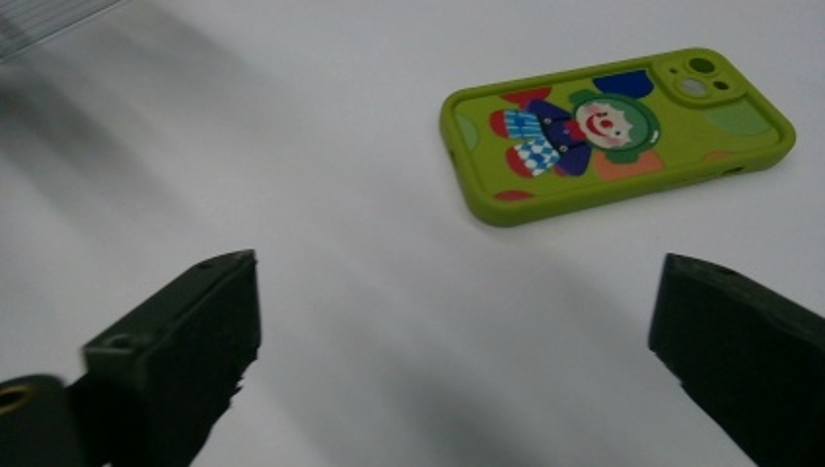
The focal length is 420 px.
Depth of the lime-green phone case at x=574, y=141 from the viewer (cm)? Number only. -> 19.0
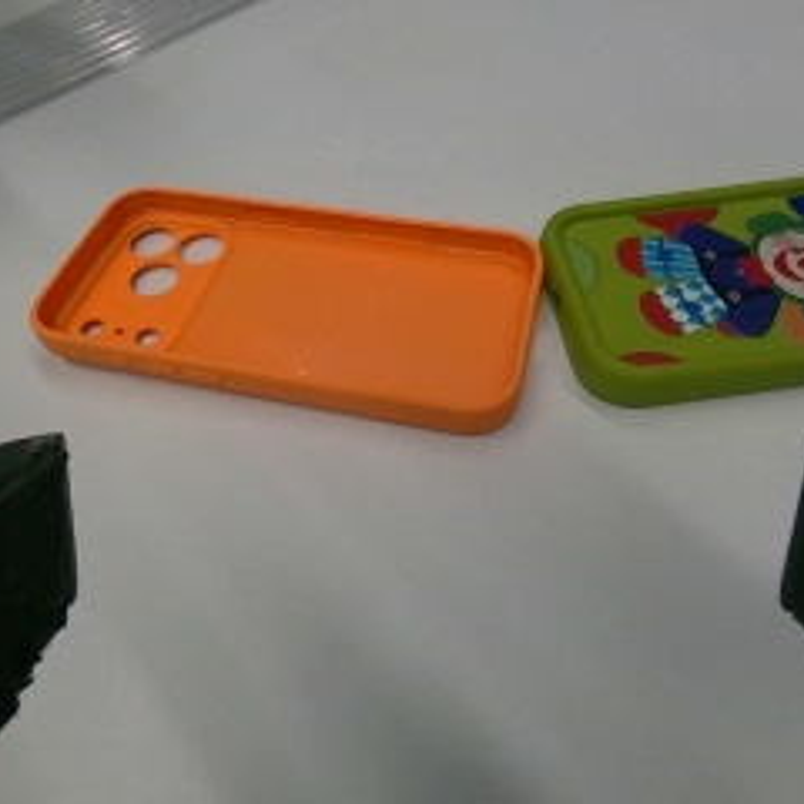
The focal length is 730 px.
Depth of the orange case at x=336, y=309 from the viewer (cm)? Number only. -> 23.3
